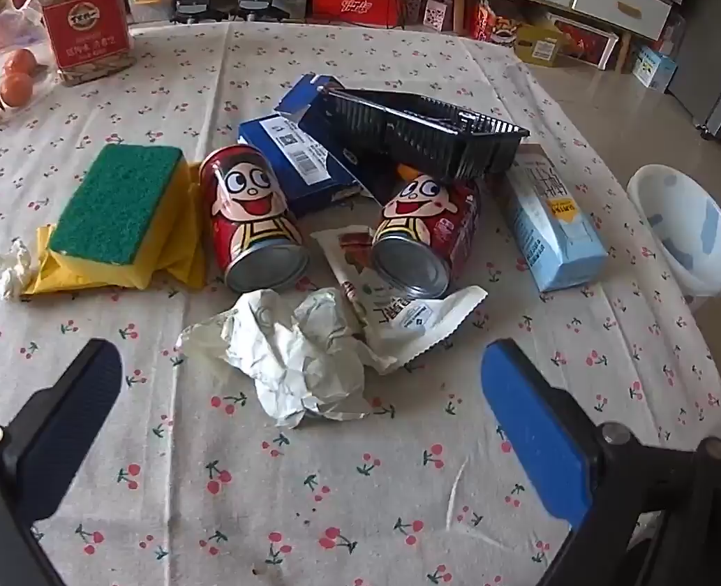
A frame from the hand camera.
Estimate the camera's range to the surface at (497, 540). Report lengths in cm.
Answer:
19.8 centimeters from the camera.
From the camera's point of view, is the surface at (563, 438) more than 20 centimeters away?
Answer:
No.
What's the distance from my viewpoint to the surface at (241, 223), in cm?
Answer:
That's 22.4 centimeters.
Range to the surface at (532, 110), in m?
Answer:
0.425 meters.
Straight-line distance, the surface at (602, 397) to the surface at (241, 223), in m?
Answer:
Just about 0.255 meters.
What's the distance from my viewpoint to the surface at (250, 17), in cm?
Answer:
95.8 centimeters or so.
